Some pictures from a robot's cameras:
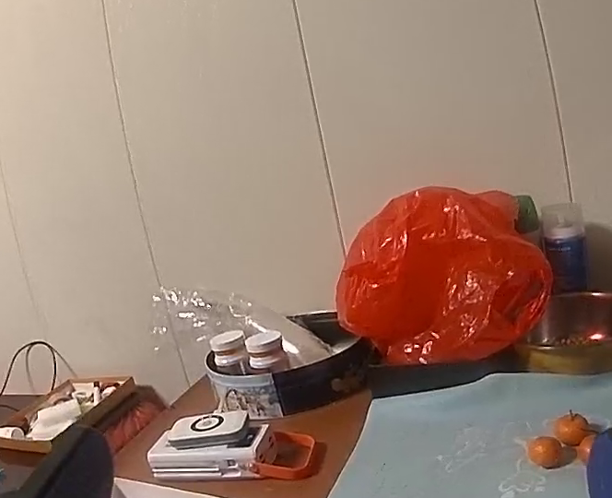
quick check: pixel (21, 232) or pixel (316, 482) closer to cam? Of pixel (21, 232) and pixel (316, 482), the lower depth value goes to pixel (316, 482).
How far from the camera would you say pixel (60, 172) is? The depth of pixel (60, 172) is 113.8cm.
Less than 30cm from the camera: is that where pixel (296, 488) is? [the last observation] No.
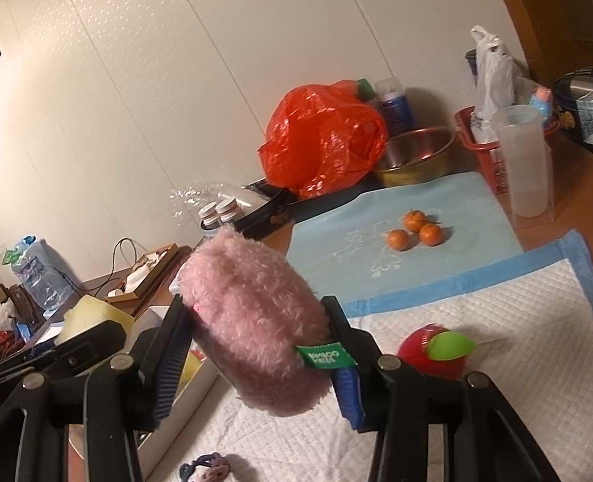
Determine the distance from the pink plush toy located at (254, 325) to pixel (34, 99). The estimated distance from pixel (34, 99) to the pink plush toy located at (254, 325) is 151.8cm.
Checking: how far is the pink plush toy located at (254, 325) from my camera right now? The pink plush toy located at (254, 325) has a depth from the camera of 9.4cm.
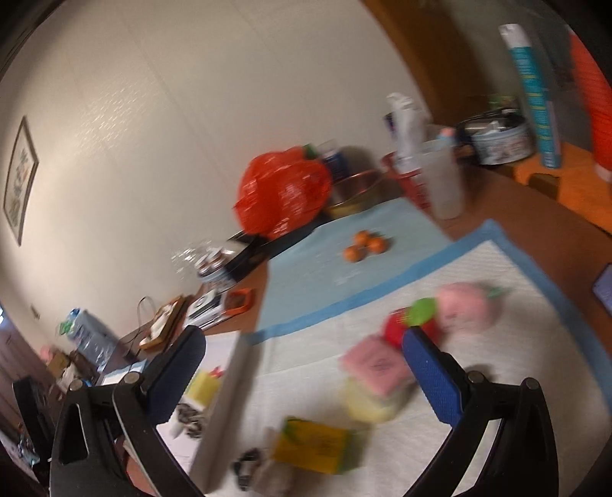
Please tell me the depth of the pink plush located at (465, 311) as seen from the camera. The distance from the camera to the pink plush located at (465, 311) is 19.7cm.
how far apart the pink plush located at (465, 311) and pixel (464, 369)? The vector from the pink plush located at (465, 311) to pixel (464, 369) has a length of 6.5cm.
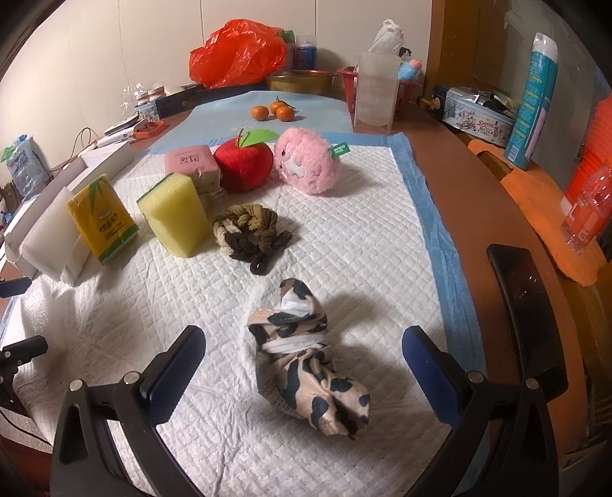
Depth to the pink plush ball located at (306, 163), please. Judging by eye, the pink plush ball located at (306, 163) is 20.6cm from the camera.
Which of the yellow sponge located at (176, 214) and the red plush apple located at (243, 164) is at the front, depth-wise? Of the yellow sponge located at (176, 214) and the red plush apple located at (243, 164), the shallower in depth is the yellow sponge.
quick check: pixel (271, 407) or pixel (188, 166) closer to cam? Comparing pixel (271, 407) with pixel (188, 166), the nearer to the camera is pixel (271, 407).
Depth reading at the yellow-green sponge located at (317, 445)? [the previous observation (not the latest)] In camera coordinates, the yellow-green sponge located at (317, 445) has a depth of 17.4cm.
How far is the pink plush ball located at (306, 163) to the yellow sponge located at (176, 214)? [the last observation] Taking depth into account, the pink plush ball located at (306, 163) and the yellow sponge located at (176, 214) are 12.3cm apart.
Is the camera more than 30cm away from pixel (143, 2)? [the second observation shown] Yes.
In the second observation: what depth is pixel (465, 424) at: Along the camera's viewing axis, pixel (465, 424) is 5.8cm out.
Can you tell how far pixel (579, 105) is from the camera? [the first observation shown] Measured from the camera, pixel (579, 105) is 79.7cm away.
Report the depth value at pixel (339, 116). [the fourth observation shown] The range from the camera to pixel (339, 116) is 41.1cm.
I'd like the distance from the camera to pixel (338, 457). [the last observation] The picture puts pixel (338, 457) at a depth of 9.7cm.
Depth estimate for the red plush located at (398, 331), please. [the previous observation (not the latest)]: Measured from the camera, the red plush located at (398, 331) is 23.2cm away.
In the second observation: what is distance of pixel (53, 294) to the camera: The depth at pixel (53, 294) is 140.2cm.
